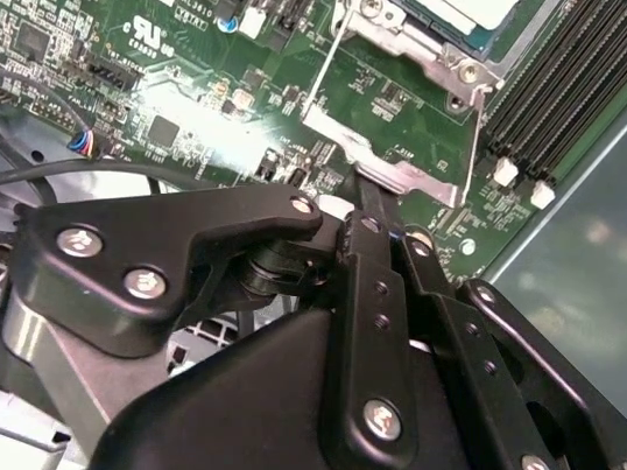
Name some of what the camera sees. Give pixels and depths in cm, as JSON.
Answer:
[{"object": "motherboard", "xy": [196, 95], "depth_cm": 19.4}]

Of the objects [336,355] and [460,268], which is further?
[460,268]

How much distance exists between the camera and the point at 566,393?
3.77 inches

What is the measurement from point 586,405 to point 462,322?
0.030 meters

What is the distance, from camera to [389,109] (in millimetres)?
194

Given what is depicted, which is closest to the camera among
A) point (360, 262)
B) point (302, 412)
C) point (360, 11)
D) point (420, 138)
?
point (302, 412)

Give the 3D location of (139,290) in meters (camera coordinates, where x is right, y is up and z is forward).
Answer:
(-0.025, -0.008, 0.069)

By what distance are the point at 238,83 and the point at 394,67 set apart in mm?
65

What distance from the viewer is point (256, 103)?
0.195 meters

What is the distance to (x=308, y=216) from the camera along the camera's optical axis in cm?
11.5

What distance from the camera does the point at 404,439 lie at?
6.2 cm

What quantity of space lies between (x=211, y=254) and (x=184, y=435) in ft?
0.140

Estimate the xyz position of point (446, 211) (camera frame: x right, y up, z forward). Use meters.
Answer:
(0.063, 0.011, 0.215)

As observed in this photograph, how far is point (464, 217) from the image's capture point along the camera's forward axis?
0.710 ft

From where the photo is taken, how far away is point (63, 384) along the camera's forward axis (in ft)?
0.222

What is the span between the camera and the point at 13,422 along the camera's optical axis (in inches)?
6.70

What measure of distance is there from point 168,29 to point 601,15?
0.172 m

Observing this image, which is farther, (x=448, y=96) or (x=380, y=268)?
(x=448, y=96)
